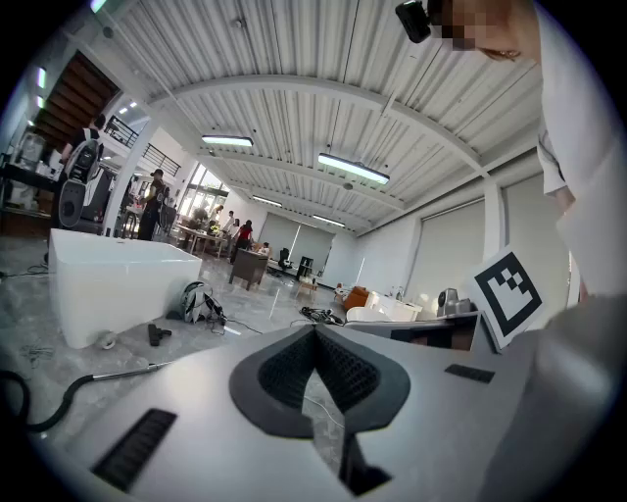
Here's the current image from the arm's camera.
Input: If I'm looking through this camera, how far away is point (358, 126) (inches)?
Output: 64.2
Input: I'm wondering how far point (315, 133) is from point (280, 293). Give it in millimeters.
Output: 3327
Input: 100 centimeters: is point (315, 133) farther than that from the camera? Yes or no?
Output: Yes.
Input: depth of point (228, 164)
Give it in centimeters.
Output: 364.3
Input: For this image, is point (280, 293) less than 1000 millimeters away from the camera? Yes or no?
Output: No.
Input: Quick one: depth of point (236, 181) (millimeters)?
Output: 4591
